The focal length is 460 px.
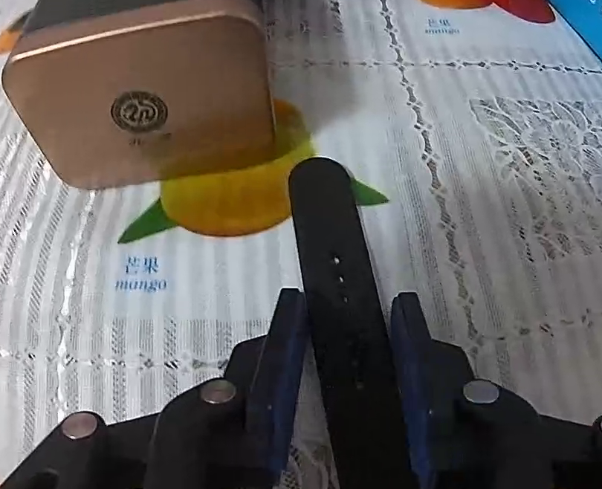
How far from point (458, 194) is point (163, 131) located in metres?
0.098

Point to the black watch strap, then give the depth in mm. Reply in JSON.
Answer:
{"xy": [336, 268], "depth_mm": 130}

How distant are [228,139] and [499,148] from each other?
0.098 m

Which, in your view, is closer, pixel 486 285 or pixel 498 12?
pixel 486 285

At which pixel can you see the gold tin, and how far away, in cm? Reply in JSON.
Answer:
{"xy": [147, 61], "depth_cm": 11.1}

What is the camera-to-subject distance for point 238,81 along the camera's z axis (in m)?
0.122

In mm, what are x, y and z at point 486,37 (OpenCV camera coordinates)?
(87, -97, 187)

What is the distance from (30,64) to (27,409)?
0.329 feet

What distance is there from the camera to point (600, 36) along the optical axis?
173 millimetres

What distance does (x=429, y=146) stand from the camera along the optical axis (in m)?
0.156

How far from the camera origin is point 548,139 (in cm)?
15.6

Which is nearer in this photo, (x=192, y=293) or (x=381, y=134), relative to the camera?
(x=192, y=293)

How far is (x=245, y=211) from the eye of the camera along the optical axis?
5.74 inches

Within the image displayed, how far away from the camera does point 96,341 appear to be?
4.97 inches

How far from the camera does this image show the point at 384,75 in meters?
0.175

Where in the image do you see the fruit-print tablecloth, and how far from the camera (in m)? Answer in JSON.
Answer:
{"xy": [503, 149], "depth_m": 0.154}

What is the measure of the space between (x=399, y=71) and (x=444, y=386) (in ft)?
0.452

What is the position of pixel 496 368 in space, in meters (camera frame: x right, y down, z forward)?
(0.054, 0.036, 0.118)

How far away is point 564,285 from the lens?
0.128m

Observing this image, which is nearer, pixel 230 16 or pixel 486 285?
pixel 230 16
